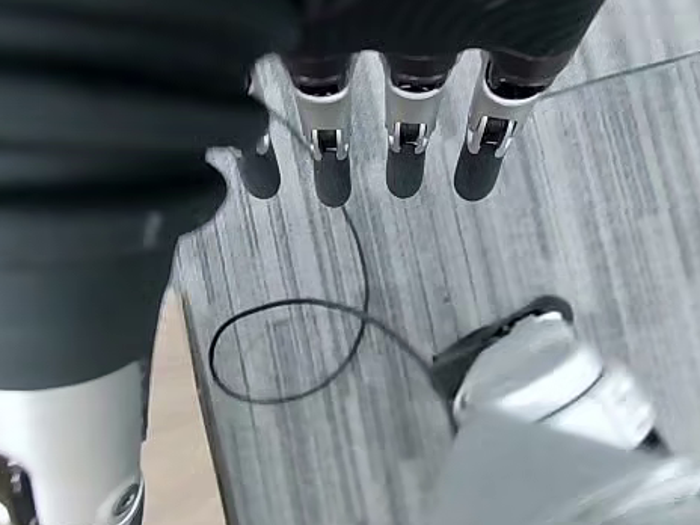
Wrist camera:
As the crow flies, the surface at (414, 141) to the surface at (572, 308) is 480 millimeters.
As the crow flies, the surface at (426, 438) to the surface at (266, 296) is 271 millimeters.
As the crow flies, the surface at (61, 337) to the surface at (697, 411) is 681 millimeters.
